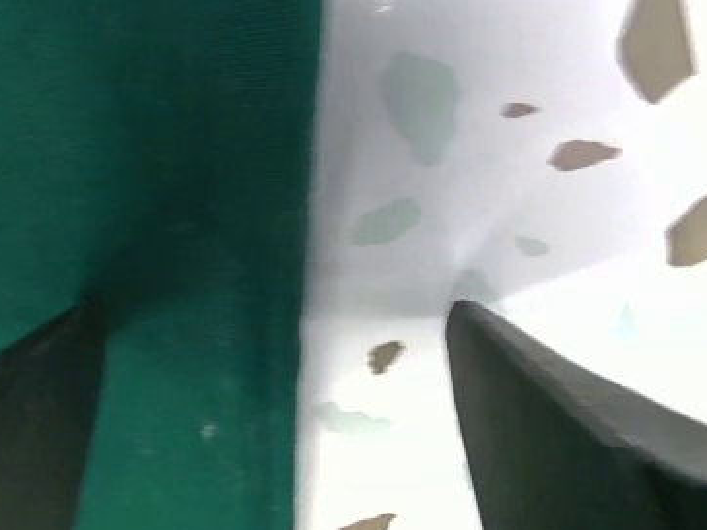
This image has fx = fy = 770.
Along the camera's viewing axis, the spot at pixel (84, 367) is 12.8 centimeters out.
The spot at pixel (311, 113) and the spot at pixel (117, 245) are 4.3 centimeters apart.
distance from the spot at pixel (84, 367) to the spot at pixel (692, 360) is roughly 13.0 centimeters
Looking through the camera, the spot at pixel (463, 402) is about 13.8 centimeters away.
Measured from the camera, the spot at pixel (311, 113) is 12.4 centimeters away.
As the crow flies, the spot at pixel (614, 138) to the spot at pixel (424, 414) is 7.7 centimeters.
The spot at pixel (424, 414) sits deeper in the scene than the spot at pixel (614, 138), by 4.4 centimeters.
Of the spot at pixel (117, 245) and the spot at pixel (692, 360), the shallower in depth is the spot at pixel (117, 245).
